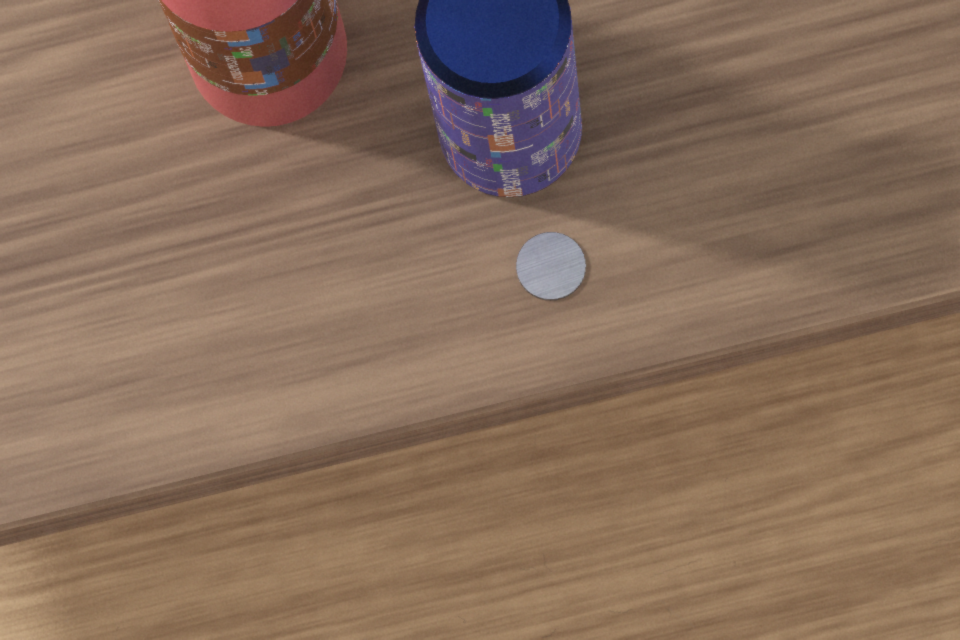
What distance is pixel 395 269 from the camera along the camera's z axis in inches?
54.05

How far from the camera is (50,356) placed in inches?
54.03

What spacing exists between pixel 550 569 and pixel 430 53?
0.811 meters

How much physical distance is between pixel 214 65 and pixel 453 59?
111mm

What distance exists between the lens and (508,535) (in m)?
2.036

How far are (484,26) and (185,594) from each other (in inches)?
33.06

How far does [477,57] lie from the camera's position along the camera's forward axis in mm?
1250

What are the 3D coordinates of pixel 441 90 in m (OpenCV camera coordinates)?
(-0.013, -0.078, 1.267)

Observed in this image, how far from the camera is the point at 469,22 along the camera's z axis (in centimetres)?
125.3

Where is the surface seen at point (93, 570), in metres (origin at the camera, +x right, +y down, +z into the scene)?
(-0.212, 0.137, 2.044)

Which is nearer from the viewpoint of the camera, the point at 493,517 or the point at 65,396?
the point at 65,396

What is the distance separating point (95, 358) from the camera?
53.98 inches

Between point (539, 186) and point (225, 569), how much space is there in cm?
71.6

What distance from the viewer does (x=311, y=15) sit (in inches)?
51.35

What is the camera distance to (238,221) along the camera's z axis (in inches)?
54.35

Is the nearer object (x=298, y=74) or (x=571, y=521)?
(x=298, y=74)
